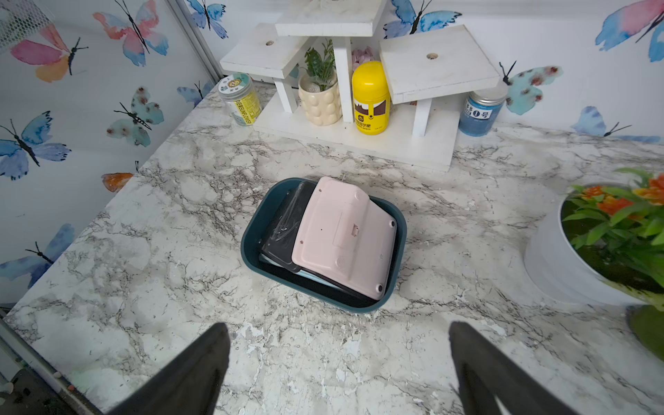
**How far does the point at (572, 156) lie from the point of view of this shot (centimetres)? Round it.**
That's 43 centimetres.

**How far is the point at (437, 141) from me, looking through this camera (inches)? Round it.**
I'd estimate 19 inches.

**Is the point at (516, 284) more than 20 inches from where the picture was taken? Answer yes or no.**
No

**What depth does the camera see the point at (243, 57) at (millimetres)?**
Roughly 454 millimetres from the viewpoint.

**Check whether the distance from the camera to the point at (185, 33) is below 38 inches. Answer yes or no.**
Yes

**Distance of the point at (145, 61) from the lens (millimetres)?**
It's 603 millimetres away.

